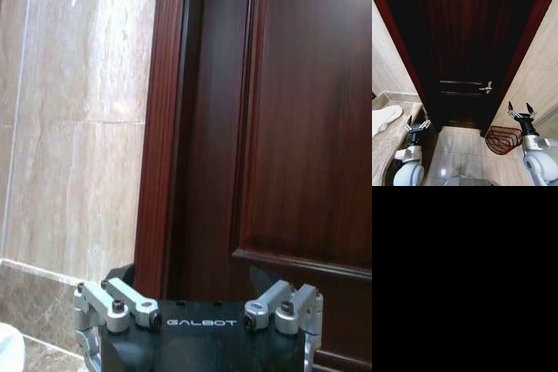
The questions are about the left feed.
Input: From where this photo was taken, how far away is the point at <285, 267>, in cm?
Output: I'd estimate 56.9 cm.
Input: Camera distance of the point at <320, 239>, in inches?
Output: It's about 22.1 in away.
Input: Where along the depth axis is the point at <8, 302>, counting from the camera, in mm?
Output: Depth: 619 mm.
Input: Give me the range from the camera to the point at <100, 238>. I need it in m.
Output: 0.590 m.
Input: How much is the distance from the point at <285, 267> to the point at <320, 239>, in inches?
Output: That's roughly 3.5 in.
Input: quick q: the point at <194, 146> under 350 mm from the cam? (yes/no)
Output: no
